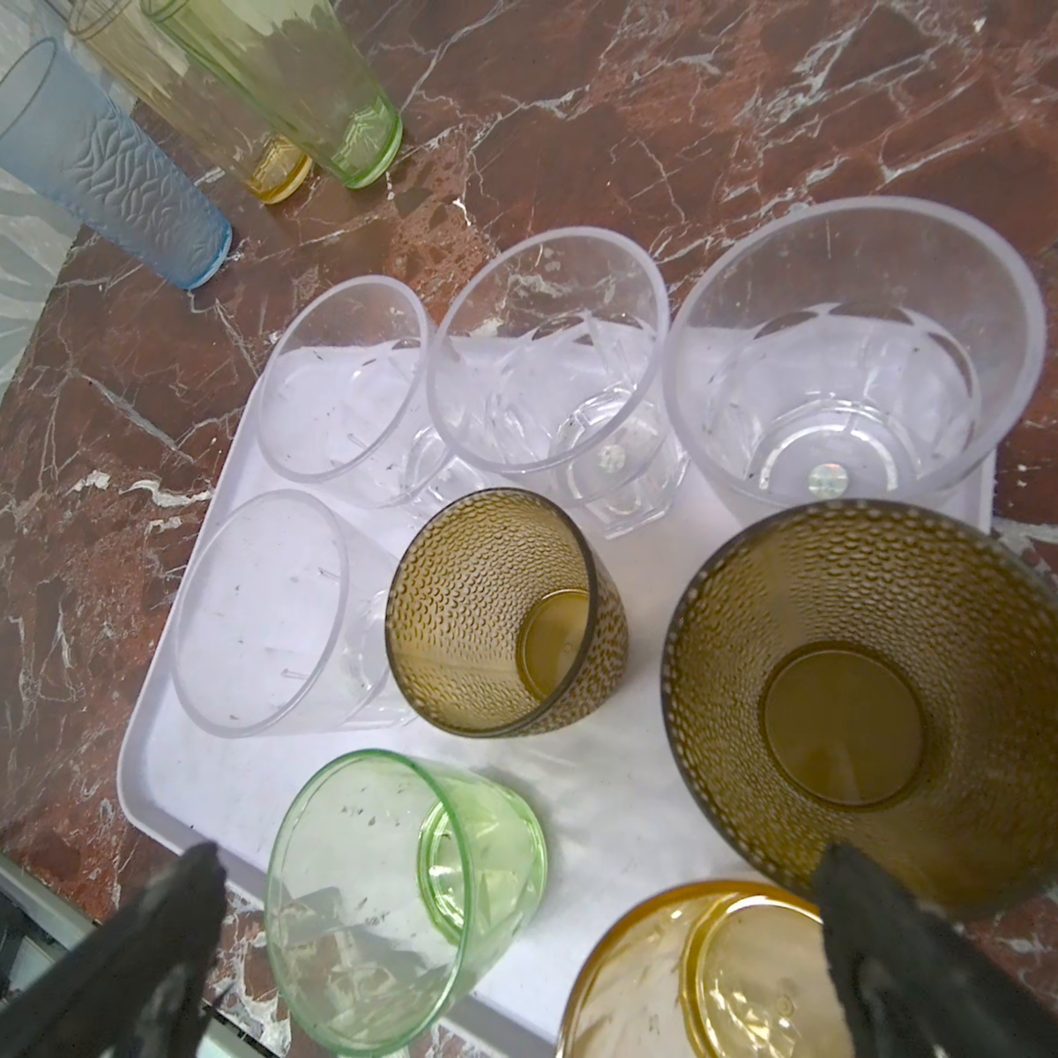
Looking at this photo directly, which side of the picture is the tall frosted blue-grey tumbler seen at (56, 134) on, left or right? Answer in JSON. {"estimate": "left"}
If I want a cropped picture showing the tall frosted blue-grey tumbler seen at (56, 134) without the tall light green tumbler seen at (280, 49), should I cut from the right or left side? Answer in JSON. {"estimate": "right"}
